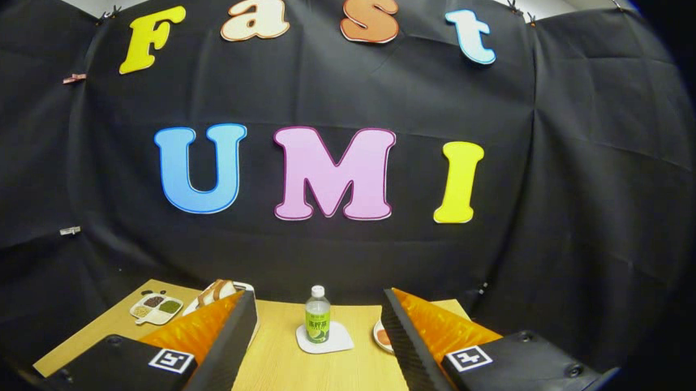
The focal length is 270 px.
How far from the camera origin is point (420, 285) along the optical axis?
0.88m

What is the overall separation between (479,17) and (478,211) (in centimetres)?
92.4

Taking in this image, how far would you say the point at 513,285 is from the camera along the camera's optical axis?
2.864ft

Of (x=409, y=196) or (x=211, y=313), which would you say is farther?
(x=409, y=196)

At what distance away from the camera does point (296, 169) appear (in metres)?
0.78

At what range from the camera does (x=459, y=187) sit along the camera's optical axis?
0.84 m

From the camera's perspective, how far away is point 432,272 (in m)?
0.87

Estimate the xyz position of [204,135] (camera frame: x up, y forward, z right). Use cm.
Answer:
(22.2, 75.3, -46.0)

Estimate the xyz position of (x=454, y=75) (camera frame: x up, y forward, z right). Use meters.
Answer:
(0.475, 0.795, 0.386)

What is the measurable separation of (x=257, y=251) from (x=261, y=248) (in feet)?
0.07

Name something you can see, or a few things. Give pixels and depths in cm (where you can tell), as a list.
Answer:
- divided white dish (156, 307): 63.6 cm
- white coaster (334, 342): 60.8 cm
- green-labelled bottle (317, 315): 57.3 cm
- white plate (238, 287)

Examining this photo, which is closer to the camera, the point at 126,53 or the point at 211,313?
the point at 211,313

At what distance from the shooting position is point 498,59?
79.8 cm

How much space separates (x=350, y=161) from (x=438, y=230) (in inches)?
15.47

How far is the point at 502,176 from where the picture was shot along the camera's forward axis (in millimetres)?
852

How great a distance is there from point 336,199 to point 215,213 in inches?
15.87

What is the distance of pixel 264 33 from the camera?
723 mm
